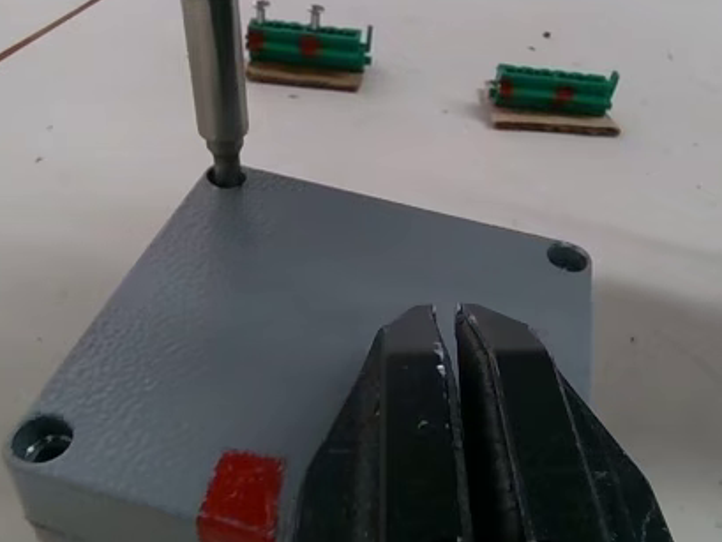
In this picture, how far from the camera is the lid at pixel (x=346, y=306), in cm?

11.6 centimetres

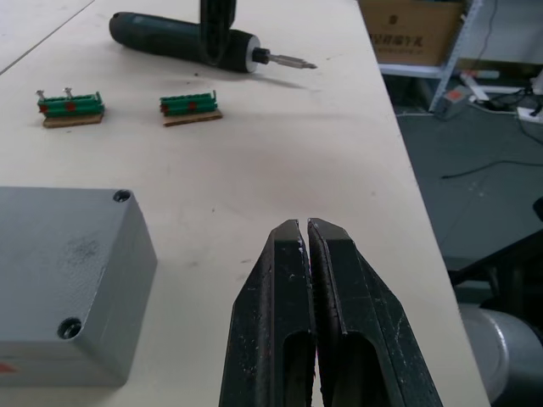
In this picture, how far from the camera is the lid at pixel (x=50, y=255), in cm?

13.1 centimetres

